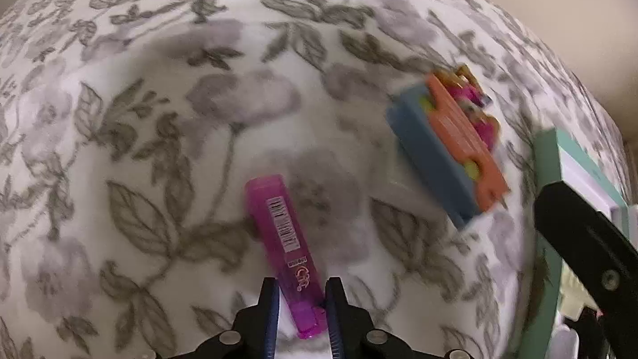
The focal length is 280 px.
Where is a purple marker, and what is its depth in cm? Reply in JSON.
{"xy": [285, 253], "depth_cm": 11.4}
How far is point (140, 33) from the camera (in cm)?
14.3
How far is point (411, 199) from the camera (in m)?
0.135
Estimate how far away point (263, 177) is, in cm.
12.9
